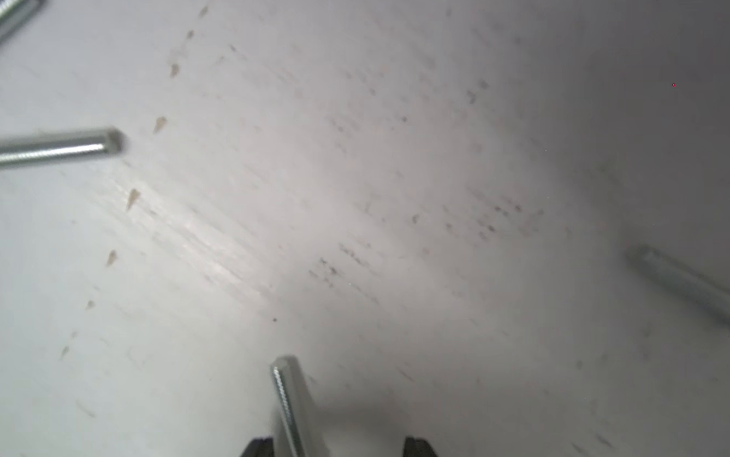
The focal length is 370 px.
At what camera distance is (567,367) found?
0.323ft

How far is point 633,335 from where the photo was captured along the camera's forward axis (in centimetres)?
9.8

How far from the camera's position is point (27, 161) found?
0.275ft

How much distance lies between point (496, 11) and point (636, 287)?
2.73 inches

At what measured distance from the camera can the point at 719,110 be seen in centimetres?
9.1

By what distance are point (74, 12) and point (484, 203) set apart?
10.4 cm

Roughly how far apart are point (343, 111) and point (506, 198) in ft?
0.141

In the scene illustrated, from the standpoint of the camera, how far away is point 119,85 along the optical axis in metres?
0.084

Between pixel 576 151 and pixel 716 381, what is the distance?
0.220ft

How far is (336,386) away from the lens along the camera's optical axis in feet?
0.318

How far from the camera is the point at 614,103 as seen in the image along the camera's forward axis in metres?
0.090

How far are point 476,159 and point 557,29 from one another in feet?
0.098

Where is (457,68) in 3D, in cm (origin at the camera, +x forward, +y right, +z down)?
(8.7, 2.0, -3.3)

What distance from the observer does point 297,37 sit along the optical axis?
0.277ft

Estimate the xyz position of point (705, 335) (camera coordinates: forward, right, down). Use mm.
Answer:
(99, 84, 25)

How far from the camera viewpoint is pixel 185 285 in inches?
3.60

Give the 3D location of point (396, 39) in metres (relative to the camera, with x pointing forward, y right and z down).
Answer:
(0.085, 0.006, -0.039)

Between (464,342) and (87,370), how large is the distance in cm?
10.4
